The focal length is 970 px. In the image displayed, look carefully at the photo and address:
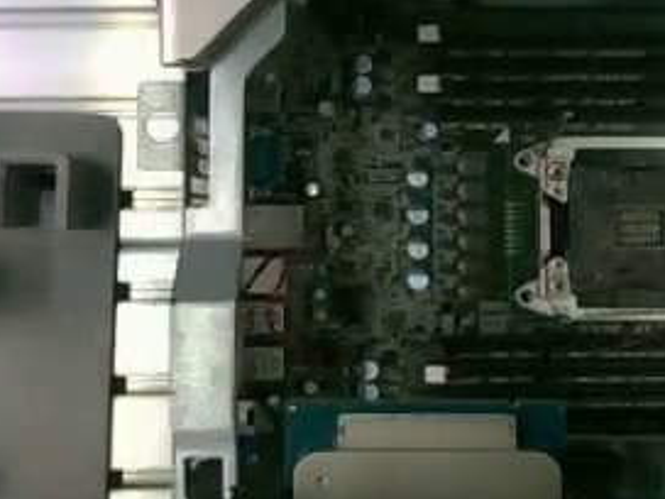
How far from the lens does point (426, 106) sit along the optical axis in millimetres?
389

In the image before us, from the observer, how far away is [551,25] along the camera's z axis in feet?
1.295

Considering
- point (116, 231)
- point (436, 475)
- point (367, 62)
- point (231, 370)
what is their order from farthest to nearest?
1. point (116, 231)
2. point (367, 62)
3. point (231, 370)
4. point (436, 475)

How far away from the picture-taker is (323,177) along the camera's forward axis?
401mm

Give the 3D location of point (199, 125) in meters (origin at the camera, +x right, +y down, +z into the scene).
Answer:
(-0.037, -0.034, 0.267)

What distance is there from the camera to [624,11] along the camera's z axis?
393mm

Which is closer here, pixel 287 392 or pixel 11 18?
pixel 287 392

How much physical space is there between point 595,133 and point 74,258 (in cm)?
22.5

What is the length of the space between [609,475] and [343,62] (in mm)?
202

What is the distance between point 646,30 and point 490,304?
13.2 centimetres

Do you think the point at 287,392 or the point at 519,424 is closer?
the point at 519,424

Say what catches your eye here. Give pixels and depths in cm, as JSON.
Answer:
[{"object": "dark square socket", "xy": [639, 228], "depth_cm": 39.5}]

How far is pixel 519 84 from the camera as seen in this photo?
0.395 m

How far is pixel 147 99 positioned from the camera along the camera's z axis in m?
0.265

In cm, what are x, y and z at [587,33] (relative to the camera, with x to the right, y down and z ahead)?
(10.7, -9.0, 39.4)

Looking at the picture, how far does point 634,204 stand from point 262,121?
157 millimetres

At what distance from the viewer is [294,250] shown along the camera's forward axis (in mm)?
374

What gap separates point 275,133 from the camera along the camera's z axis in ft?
1.312
